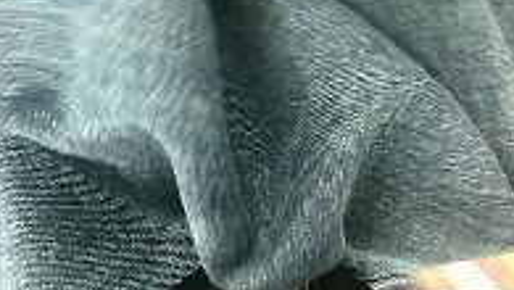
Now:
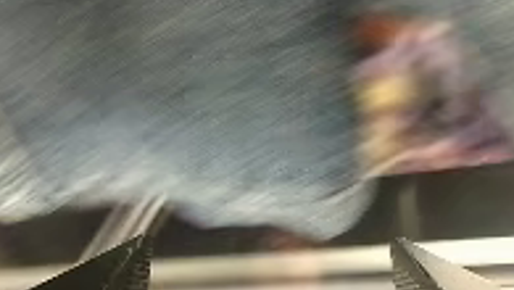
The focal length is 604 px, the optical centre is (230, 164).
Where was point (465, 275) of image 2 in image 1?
on the gripper
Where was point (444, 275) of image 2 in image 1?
on the gripper
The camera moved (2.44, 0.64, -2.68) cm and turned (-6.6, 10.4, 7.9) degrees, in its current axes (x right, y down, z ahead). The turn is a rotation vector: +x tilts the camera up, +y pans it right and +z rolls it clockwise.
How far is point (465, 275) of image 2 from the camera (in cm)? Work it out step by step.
Same point in image 1: it moves with the camera, so can't triangulate
Depth ≈ 13.9 cm
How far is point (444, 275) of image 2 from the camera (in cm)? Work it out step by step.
Same point in image 1: it moves with the camera, so can't triangulate
Depth ≈ 13.9 cm
